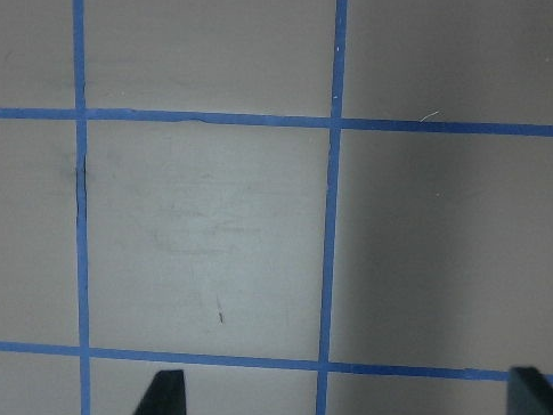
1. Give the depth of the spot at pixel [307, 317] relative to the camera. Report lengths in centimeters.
~51.8 cm
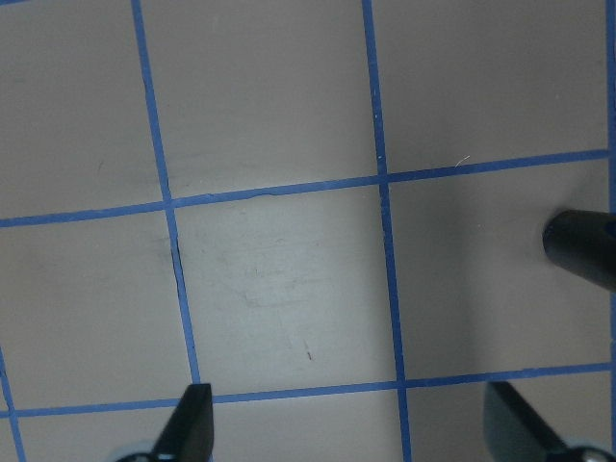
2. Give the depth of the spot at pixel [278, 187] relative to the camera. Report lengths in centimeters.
~49.0 cm
